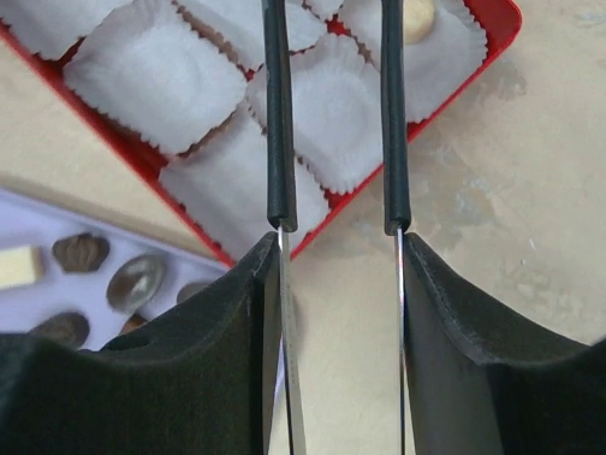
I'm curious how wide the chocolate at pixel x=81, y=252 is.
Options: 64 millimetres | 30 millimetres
30 millimetres
